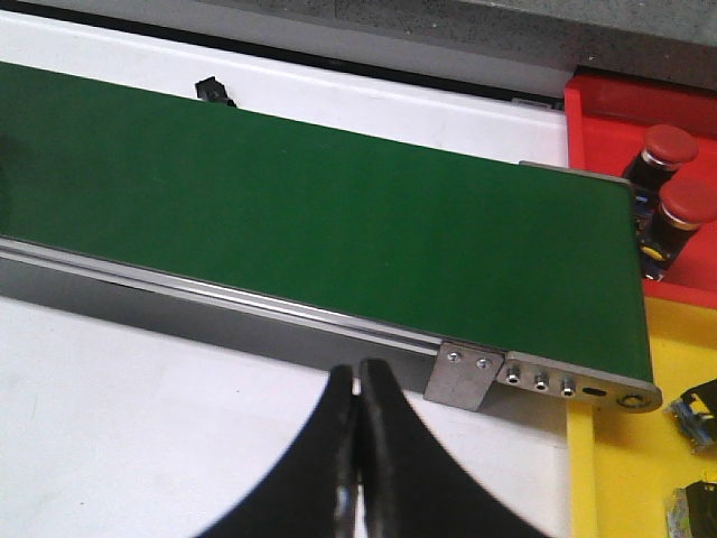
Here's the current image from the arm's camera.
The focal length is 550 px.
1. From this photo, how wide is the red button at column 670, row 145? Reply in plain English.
roughly 3.5 centimetres
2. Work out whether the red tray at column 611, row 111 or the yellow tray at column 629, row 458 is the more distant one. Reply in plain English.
I think the red tray.
